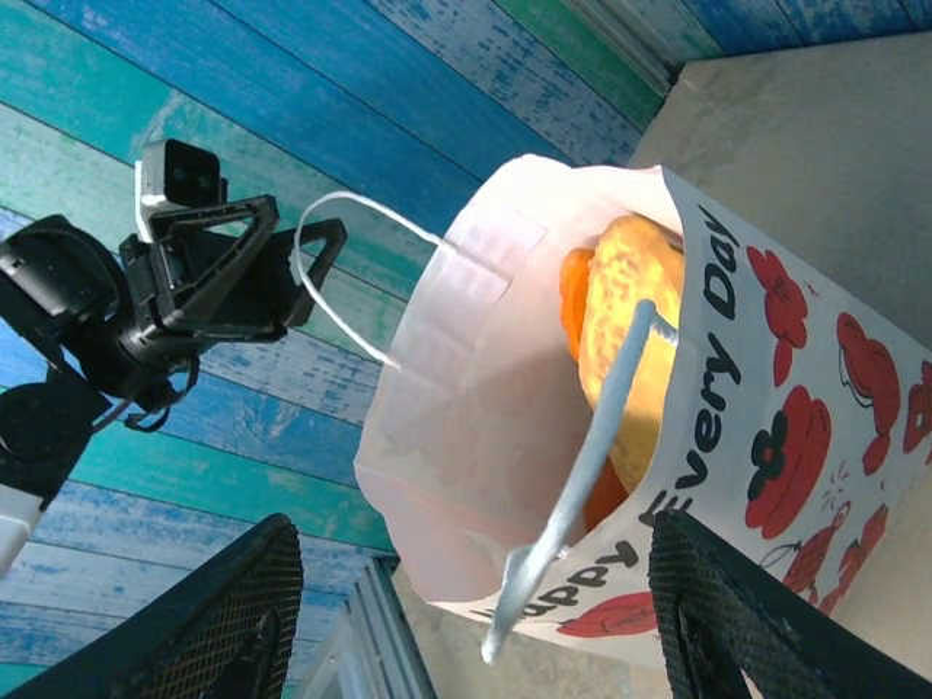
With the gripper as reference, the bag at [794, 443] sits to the right.
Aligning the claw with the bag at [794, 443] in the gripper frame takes 4.4 inches to the right and 2.0 inches down.
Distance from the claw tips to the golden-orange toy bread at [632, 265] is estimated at 7.8 inches.
